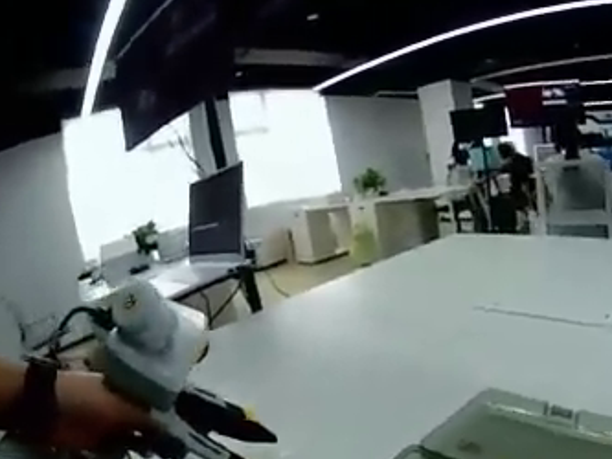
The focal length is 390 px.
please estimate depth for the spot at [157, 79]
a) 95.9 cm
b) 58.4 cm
a
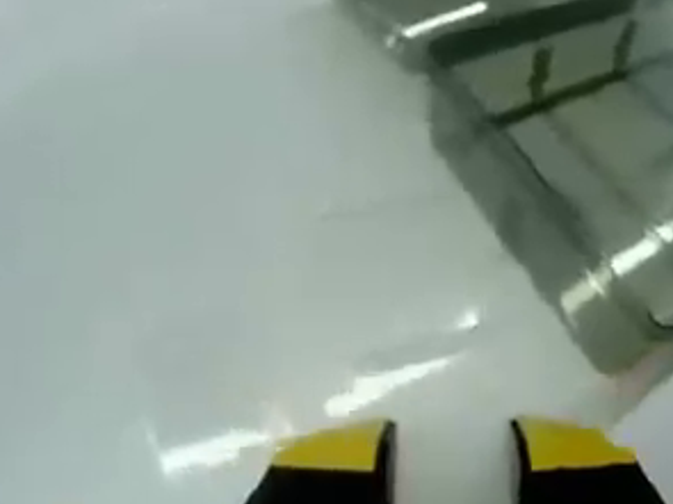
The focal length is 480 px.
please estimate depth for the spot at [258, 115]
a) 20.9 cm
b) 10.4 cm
a
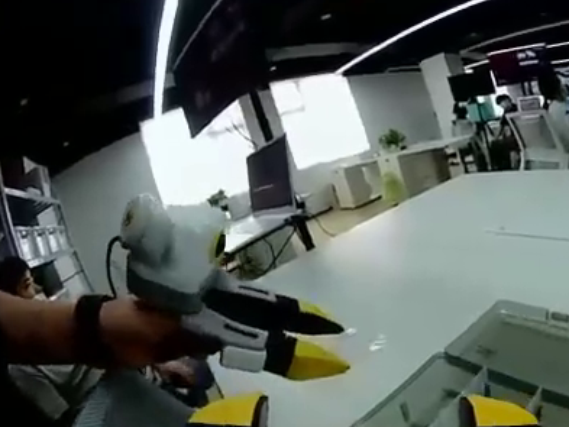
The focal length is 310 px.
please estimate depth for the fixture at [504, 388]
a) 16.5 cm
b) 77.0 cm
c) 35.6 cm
a
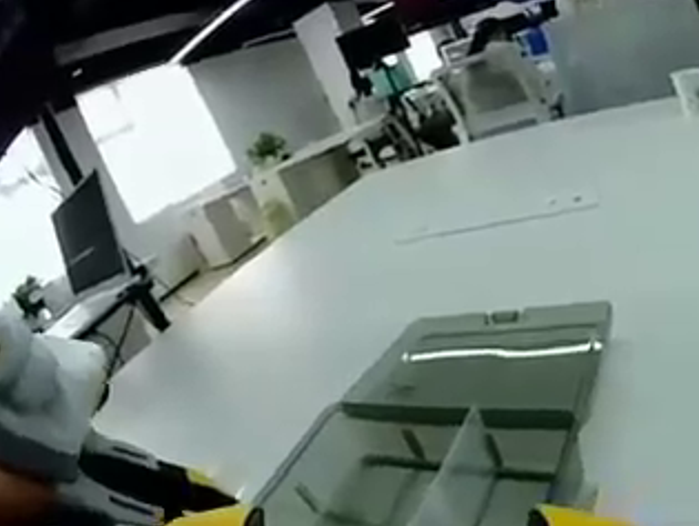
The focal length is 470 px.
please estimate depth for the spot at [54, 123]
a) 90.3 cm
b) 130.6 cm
a
